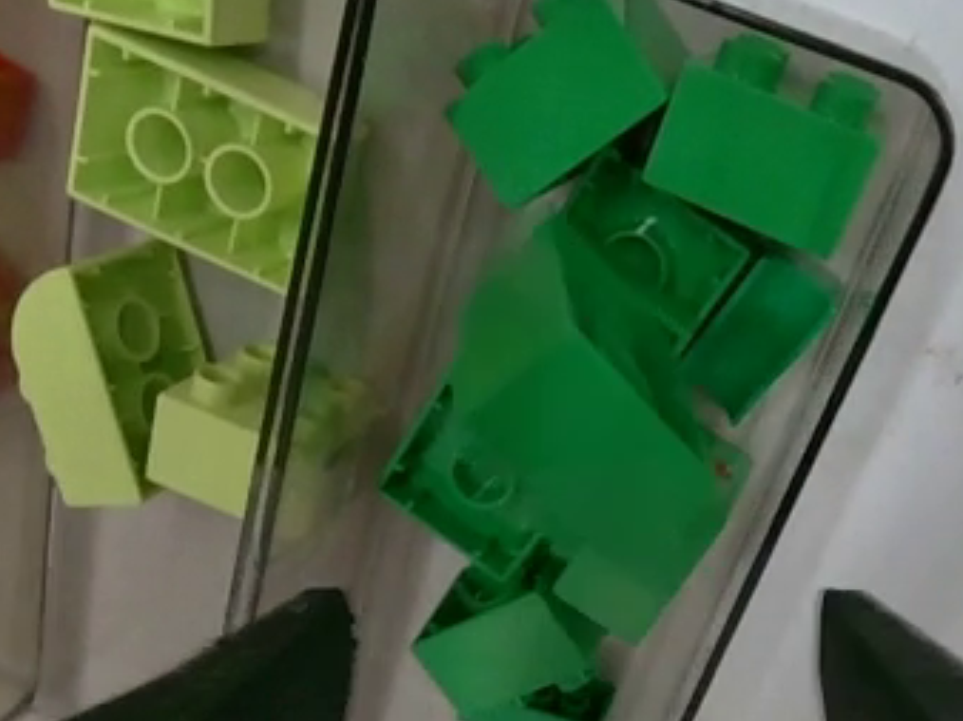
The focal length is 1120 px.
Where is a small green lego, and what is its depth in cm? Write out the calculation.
Location: (773, 163)
Opposite edges: (673, 99), (865, 179)
Size in the image = sqrt((865 - 673)^2 + (179 - 99)^2) = 208 px
Physical size ≈ 3.0 cm
Depth = focal length * physical size / size in the image = 1120 * 3.0 / 208 = 16.2 cm
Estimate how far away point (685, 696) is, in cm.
24.5
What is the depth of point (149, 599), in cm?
27.2
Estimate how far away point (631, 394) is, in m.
0.172
